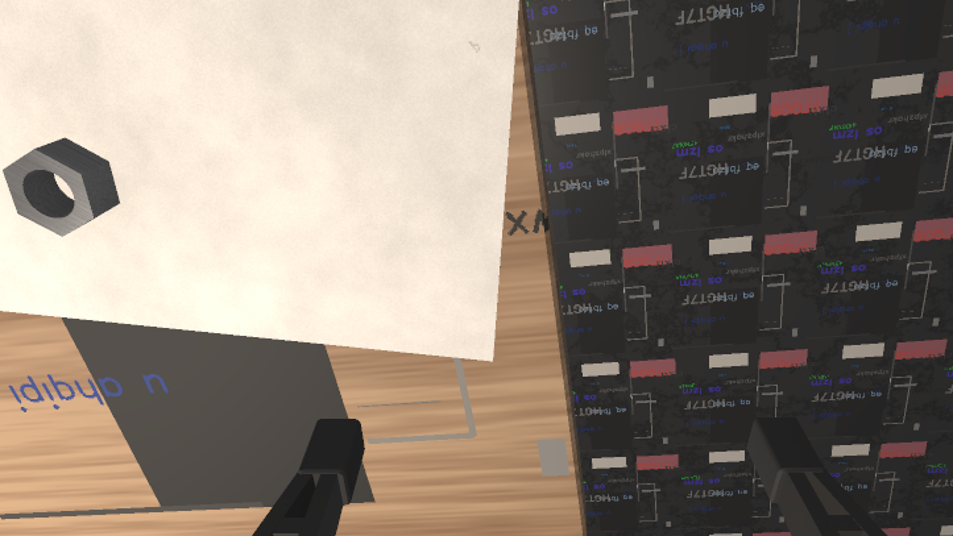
1. Along the viewing direction, how far away is pixel (372, 236) in mm? Just the number.
263
2. Could you estimate how far the nut is from the camera in mm? Just the number.
257
3. Given the gripper's current pointing direction, how far ahead of the fingertips is pixel (533, 480) in mm? Just the number.
128
4. lateral delta fingertips to the nut
Report lengths in mm. Just the number. Positive means right.
-201
5. Is the gripper pointing at pixel (372, 236) tightly enough, meaning within 38 millimetres?
nope
6. How much more forward travel do the fingers need to be level with pixel (367, 339) in mm? Just the number.
138
7. My fingers vs pixel (367, 339): how far apart, left to right in mm? Just the number. Positive means right.
-76
